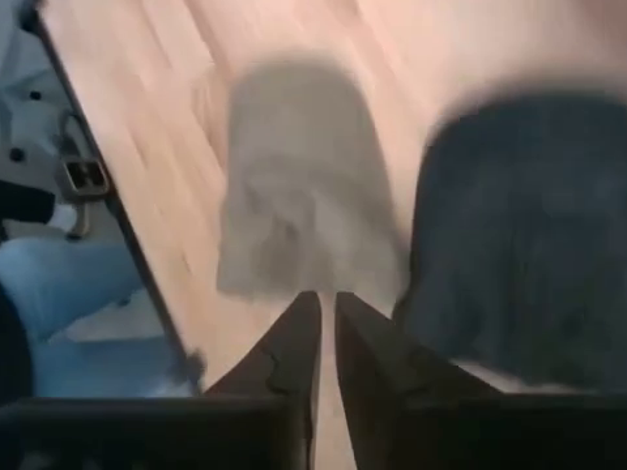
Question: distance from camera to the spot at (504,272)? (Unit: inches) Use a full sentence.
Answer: In this image, the depth of the spot at (504,272) is roughly 10.4 in.

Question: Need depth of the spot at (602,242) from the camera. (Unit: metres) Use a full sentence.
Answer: In camera coordinates, the spot at (602,242) has a depth of 0.243 m.

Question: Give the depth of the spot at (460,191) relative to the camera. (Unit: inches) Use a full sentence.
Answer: The camera sees the spot at (460,191) at a depth of 11.4 in.

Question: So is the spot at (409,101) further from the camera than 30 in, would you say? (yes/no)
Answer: no

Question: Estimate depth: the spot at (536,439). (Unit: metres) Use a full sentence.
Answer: The spot at (536,439) has a depth from the camera of 0.037 m.

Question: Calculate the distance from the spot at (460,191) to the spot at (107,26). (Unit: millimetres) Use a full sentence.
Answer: The distance separating the spot at (460,191) and the spot at (107,26) is roughly 430 mm.

